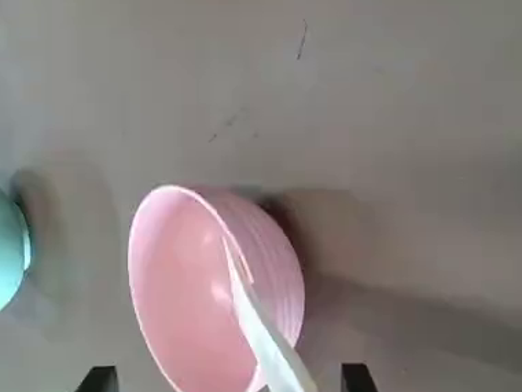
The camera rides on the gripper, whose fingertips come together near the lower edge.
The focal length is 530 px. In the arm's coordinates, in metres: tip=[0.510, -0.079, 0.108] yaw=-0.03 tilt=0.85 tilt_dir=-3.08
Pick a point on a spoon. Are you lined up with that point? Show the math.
Spoon: at (293, 388)
Spot straight below the gripper: (440, 284)
Error right in the image ≈ 0.003 m
Error up in the image ≈ -0.010 m
Image right, in the arm's axes = (cos(yaw), sin(yaw)) = (cos(-0.03), sin(-0.03)) = (1.000, -0.030)
Image up, in the arm's axes = (-sin(yaw), cos(yaw)) = (0.030, 1.000)
Move = error right * image right + error up * image up = 0.003 * (1.000, -0.030) + (-0.010) * (0.030, 1.000) = (0.003, -0.010) m
Target = tip + move = (0.510, -0.079) + (0.003, -0.010) = (0.513, -0.089) m
Length of the move = sqrt(0.003^2 + (-0.010)^2) = 0.010 m
Lined up (within 0.02 m)? 0.010 < 0.02, so yes
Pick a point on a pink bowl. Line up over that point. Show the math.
Pink bowl: at (180, 282)
Spot straight below the gripper: (440, 284)
Error right in the image ≈ -0.156 m
Error up in the image ≈ -0.032 m
Image right, in the arm's axes = (cos(yaw), sin(yaw)) = (cos(-0.03), sin(-0.03)) = (1.000, -0.030)
Image up, in the arm's axes = (-sin(yaw), cos(yaw)) = (0.030, 1.000)
Move = error right * image right + error up * image up = -0.156 * (1.000, -0.030) + (-0.032) * (0.030, 1.000) = (-0.157, -0.027) m
Target = tip + move = (0.510, -0.079) + (-0.157, -0.027) = (0.353, -0.106) m
Length of the move = sqrt((-0.157)^2 + (-0.027)^2) = 0.159 m
Lined up already (within 0.02 m)? 0.159 >= 0.02, so no
